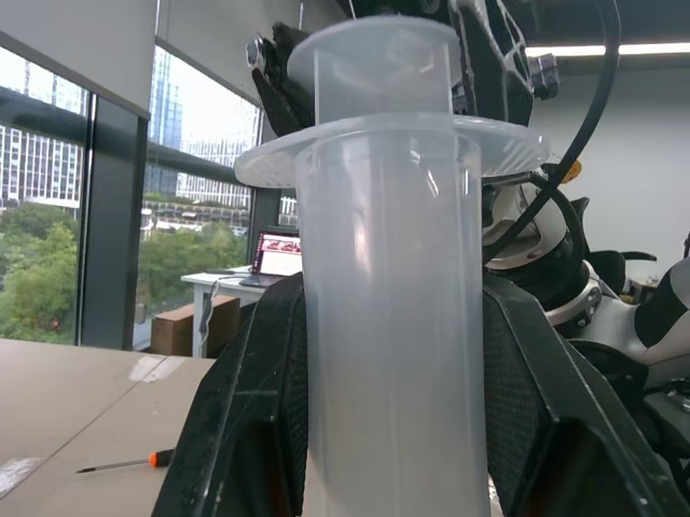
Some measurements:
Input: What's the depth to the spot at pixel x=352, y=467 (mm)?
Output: around 79 mm
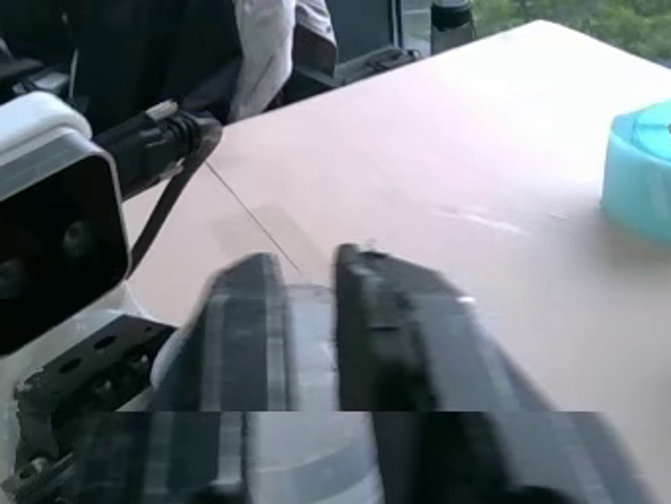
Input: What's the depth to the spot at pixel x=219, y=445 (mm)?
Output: around 68 mm
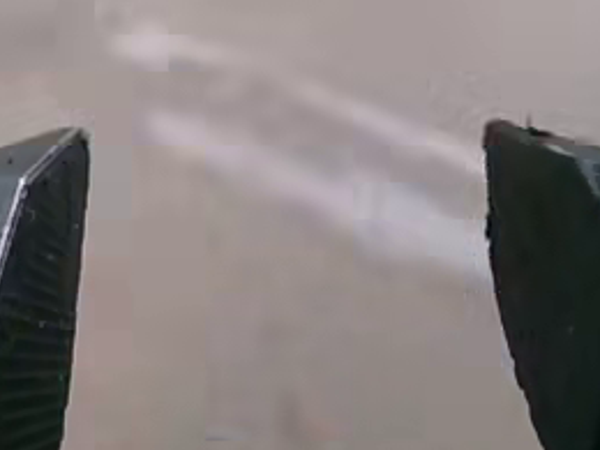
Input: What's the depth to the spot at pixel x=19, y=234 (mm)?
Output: around 73 mm
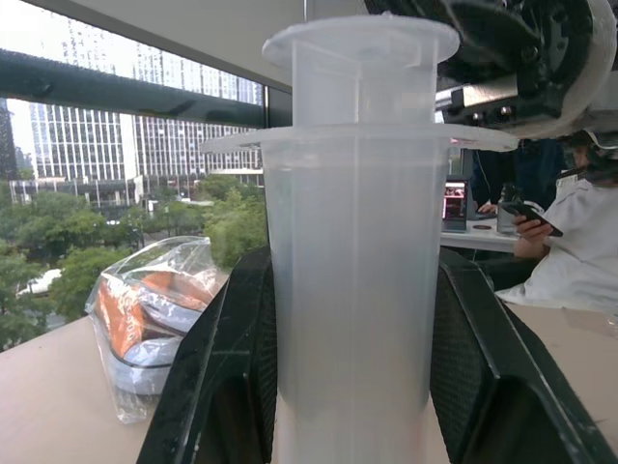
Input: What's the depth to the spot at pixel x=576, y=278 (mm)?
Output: around 940 mm
